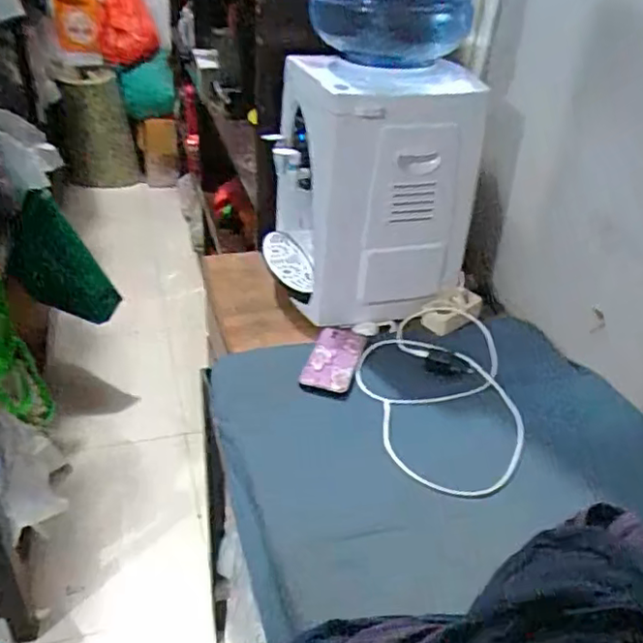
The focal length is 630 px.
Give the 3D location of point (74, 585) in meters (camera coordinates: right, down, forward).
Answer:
(-0.615, 0.656, 1.574)

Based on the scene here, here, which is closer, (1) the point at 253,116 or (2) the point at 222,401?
(2) the point at 222,401

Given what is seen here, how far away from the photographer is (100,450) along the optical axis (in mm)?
2053

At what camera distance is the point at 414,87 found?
3.364 ft

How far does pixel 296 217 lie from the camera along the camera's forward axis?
130.7 cm

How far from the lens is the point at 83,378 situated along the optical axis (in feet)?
7.26

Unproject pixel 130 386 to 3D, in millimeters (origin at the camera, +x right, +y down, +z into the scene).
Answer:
(-686, 234, 2268)

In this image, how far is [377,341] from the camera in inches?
44.04

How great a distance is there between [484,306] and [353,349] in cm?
27.0

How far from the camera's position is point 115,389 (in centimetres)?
221.7

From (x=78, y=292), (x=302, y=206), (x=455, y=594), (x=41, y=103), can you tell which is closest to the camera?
(x=455, y=594)

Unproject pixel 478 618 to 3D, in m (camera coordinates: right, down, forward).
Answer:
(0.157, 0.296, 0.630)

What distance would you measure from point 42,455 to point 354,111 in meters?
1.15

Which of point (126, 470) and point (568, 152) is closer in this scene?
point (568, 152)

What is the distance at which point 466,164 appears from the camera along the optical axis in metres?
1.05

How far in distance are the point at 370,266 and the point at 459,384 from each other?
28.2 centimetres

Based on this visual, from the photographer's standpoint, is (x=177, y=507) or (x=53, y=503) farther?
(x=177, y=507)

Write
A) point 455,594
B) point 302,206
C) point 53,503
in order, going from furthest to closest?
1. point 53,503
2. point 302,206
3. point 455,594

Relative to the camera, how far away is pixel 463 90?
1038 mm

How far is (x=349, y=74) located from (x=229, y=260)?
0.47m

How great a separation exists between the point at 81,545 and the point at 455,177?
1372mm

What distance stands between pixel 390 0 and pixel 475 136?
25.6cm

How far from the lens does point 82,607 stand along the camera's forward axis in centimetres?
148.3
